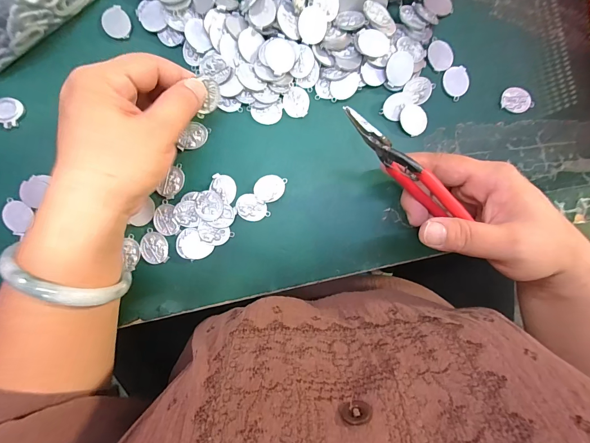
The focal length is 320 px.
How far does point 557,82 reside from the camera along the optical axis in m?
0.276

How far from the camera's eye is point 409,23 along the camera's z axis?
0.860 ft

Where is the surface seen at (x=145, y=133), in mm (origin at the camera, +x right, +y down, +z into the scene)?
(-81, -47, 174)

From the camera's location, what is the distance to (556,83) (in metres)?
0.275

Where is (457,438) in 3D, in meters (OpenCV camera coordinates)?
(0.067, 0.090, 0.133)

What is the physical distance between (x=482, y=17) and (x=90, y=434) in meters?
0.421

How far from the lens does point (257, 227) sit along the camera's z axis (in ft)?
0.865

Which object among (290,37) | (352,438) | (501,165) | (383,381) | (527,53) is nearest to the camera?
(352,438)

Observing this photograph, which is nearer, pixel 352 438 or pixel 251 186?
pixel 352 438

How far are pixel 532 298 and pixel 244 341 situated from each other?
21.3 centimetres

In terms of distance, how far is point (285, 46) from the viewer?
24.7cm

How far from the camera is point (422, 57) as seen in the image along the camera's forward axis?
265 mm

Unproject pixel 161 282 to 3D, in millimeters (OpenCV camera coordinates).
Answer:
(-107, 48, 257)

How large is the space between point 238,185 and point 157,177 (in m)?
0.082

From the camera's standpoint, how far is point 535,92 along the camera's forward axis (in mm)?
274

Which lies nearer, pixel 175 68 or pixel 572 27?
pixel 175 68

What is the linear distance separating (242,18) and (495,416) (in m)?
0.296

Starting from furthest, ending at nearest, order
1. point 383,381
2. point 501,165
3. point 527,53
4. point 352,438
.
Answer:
point 527,53 → point 501,165 → point 383,381 → point 352,438

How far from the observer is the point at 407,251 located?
270 millimetres

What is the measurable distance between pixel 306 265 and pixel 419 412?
140mm

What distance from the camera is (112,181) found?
0.556 feet

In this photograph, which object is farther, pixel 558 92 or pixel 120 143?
pixel 558 92

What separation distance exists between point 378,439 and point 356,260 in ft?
0.486
